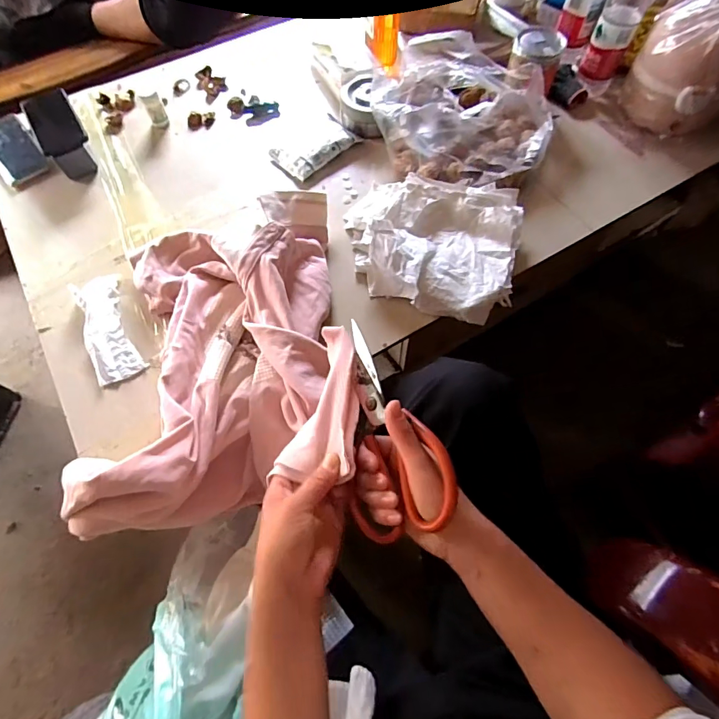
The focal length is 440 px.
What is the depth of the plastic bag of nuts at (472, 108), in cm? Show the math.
Edge pixels: (371, 108), (549, 108)
True size ≈ 29.4 cm
Apparent size = 549 - 371 = 178 px
Distance from the camera = focal length × true size / apparent size = 440 × 29.4 / 178 = 72.7 cm
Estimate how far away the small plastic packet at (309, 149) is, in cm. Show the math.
Edge pixels: (279, 168), (341, 124)
True size ≈ 12.9 cm
Apparent size = √((341 - 279)² + (168 - 124)²) = 76 px
Distance from the camera = focal length × true size / apparent size = 440 × 12.9 / 76 = 74.7 cm
